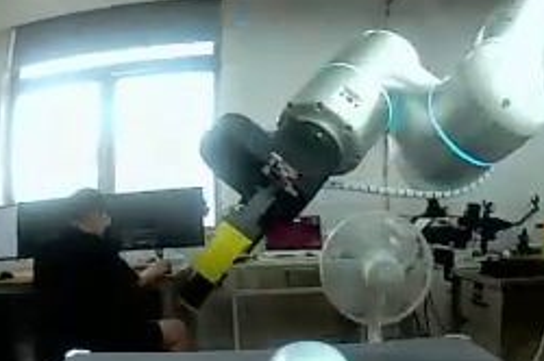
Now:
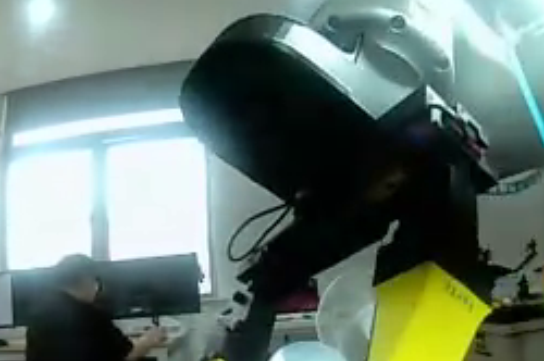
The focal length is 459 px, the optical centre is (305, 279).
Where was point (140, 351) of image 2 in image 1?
[144, 283]
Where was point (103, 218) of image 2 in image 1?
[110, 149]
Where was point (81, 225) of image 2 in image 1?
[88, 156]
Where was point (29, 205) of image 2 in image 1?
[35, 137]
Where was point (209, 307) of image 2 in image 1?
[213, 242]
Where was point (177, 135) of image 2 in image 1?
[187, 70]
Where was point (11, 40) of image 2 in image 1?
out of view
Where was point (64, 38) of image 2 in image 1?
out of view
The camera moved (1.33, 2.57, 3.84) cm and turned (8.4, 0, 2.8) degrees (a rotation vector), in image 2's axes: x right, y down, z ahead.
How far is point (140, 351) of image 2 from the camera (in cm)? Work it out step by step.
In image 1: (144, 283)
Lens distortion: too large to triangulate
Depth ≈ 189.2 cm
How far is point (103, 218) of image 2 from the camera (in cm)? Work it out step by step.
In image 1: (110, 149)
Lens distortion: too large to triangulate
Depth ≈ 281.8 cm
